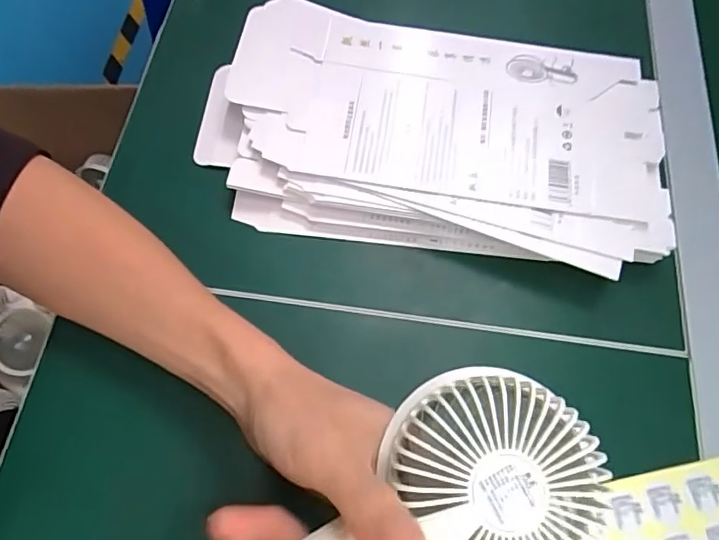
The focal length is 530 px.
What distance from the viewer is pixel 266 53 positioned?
39.5cm

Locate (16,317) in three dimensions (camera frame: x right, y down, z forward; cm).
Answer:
(-48.9, 6.8, 77.0)

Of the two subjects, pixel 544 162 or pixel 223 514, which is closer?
pixel 223 514

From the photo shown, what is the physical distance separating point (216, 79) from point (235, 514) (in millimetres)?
323

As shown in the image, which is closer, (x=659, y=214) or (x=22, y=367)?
(x=659, y=214)

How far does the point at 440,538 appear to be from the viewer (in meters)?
0.18

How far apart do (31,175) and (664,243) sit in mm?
382

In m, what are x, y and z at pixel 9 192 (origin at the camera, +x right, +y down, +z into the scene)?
(-0.189, -0.042, 0.292)

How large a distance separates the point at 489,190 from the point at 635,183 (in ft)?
0.32

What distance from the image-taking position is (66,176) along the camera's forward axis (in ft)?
1.04

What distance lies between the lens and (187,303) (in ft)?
0.93

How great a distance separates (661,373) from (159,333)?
306mm

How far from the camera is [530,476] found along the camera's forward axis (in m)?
0.19

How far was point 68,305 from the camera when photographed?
0.30 metres

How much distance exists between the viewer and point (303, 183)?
13.65 inches

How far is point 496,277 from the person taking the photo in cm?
35.4

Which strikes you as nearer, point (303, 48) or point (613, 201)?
point (613, 201)

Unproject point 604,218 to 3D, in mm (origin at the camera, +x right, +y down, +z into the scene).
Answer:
(156, -33, 333)

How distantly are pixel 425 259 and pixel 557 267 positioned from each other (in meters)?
0.09

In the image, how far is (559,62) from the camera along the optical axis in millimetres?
374

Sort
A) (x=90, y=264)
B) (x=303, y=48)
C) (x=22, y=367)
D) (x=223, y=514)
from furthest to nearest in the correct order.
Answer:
1. (x=22, y=367)
2. (x=303, y=48)
3. (x=90, y=264)
4. (x=223, y=514)

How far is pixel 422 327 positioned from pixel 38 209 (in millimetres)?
233

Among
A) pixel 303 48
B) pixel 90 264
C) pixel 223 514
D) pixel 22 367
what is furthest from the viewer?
pixel 22 367
